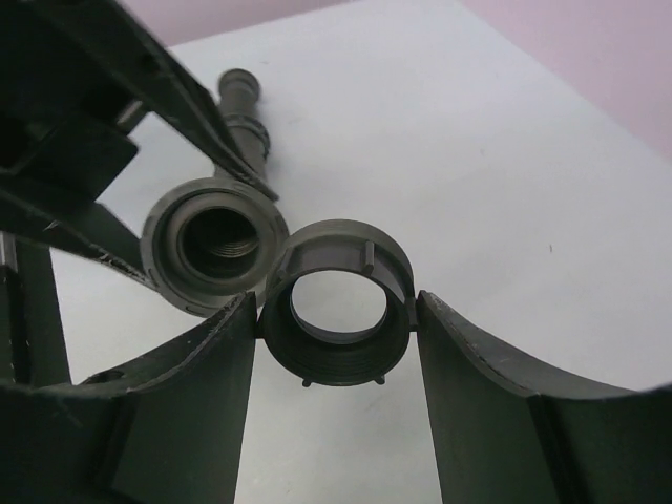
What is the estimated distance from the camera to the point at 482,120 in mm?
557

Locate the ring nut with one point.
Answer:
(334, 307)

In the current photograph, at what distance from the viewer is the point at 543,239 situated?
1.481 feet

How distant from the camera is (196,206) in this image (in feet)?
0.636

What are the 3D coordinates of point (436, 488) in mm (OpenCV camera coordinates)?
(78, 190, 315)

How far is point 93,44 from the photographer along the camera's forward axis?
15.6cm

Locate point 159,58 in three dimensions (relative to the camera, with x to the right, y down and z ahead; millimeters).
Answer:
(-72, -76, 165)

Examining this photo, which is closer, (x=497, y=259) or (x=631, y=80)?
(x=497, y=259)

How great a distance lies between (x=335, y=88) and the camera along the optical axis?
585 mm

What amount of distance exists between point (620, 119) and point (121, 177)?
62.8 centimetres

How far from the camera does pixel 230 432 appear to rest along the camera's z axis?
10.6 centimetres

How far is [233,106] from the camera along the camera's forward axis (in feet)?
1.595

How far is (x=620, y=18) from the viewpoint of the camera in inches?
18.48

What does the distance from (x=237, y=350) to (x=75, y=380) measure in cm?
32.8

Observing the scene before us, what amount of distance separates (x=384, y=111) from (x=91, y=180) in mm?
424

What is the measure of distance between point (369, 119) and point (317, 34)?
21.9 centimetres

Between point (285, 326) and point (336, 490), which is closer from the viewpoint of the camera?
point (285, 326)

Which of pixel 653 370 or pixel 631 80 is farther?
pixel 631 80
